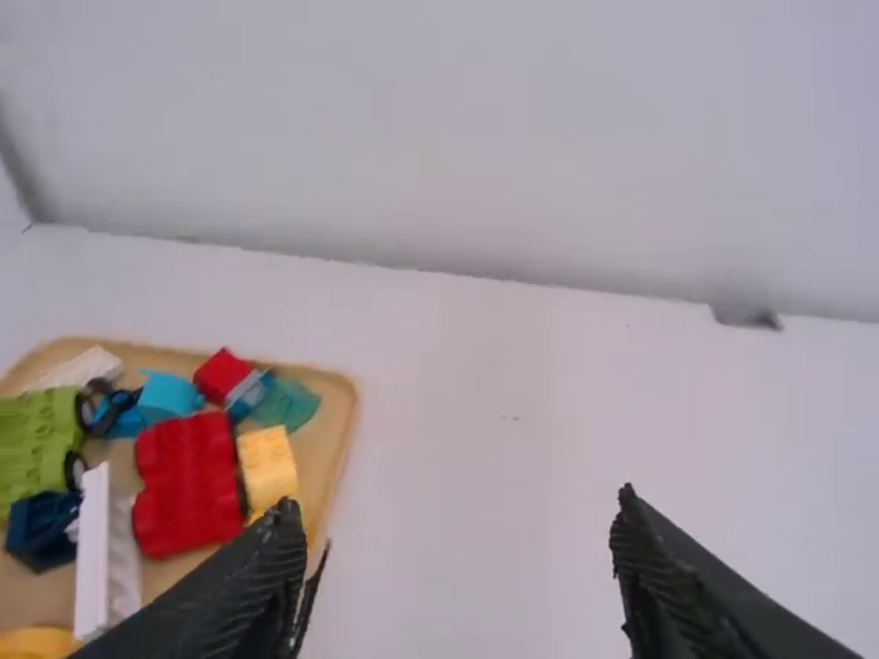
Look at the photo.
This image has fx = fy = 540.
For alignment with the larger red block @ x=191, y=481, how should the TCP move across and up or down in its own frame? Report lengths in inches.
6.3 inches left and 6.0 inches down.
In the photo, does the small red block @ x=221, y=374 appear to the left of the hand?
Yes.
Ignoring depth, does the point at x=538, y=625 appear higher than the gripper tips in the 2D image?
No.
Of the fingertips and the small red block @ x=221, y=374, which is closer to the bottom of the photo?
The fingertips.
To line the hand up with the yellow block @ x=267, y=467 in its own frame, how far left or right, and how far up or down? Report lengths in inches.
4.7 inches left and 6.1 inches down.
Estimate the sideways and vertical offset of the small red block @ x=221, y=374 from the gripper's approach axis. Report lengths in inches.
6.6 inches left and 4.9 inches down.
